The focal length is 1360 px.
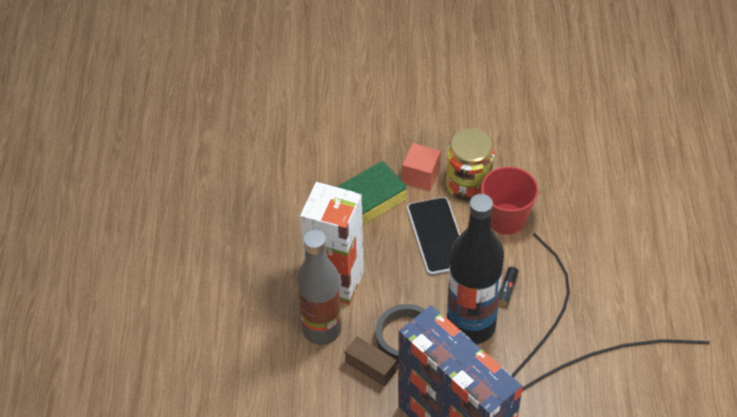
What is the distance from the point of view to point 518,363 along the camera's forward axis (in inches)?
79.70

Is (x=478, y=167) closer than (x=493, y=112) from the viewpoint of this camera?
Yes

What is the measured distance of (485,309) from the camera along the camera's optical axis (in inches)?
77.72

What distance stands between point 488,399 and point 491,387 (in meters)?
0.017

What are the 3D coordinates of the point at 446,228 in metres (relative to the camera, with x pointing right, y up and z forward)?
(0.124, -0.031, 2.168)

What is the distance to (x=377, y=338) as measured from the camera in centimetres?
202.7

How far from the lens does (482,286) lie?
192.2 cm

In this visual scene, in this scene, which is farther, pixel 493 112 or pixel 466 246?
pixel 493 112

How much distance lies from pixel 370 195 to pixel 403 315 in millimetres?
217

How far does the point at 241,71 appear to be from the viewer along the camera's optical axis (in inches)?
94.19

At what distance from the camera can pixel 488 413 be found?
5.722 feet

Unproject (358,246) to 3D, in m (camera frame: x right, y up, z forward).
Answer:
(-0.015, -0.057, 2.042)

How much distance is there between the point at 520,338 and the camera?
205.1 cm

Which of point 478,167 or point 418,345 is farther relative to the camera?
point 478,167

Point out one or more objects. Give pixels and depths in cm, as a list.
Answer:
- bottle (475, 274): 189.9 cm
- block (421, 167): 219.1 cm

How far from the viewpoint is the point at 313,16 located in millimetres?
2472

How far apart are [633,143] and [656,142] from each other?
0.129ft

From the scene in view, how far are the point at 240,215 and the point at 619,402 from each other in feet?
2.198
